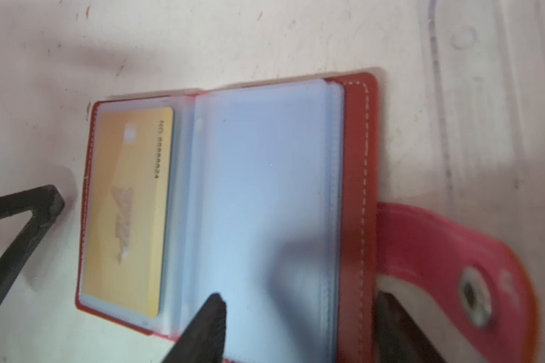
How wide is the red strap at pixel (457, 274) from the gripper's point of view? 2.5 cm
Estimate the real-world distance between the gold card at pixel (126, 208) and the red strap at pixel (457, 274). 14.3 cm
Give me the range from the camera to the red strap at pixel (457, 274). 8.8 cm
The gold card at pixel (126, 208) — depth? 14.8 cm
